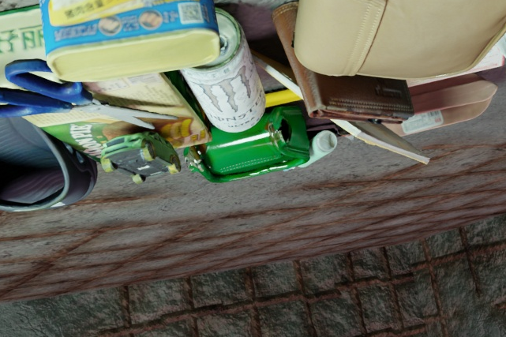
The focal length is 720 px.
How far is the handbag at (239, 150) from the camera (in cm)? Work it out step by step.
Opposite edges: (189, 166), (306, 127)
Physical size across the view ≈ 14.3 cm
Apparent size = √((306 - 189)² + (166 - 127)²) = 123 px
Distance = focal length × physical size / apparent size = 720 × 14.3 / 123 = 83.7 cm
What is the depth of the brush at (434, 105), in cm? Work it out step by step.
Opposite edges: (385, 124), (492, 98)
Physical size across the view ≈ 13.2 cm
Apparent size = √((492 - 385)² + (124 - 98)²) = 110 px
Distance = focal length × physical size / apparent size = 720 × 13.2 / 110 = 86.4 cm
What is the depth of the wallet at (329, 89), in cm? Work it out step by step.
Opposite edges: (272, 14), (412, 115)
Physical size across the view ≈ 14.4 cm
Apparent size = √((412 - 272)² + (115 - 14)²) = 173 px
Distance = focal length × physical size / apparent size = 720 × 14.4 / 173 = 59.9 cm
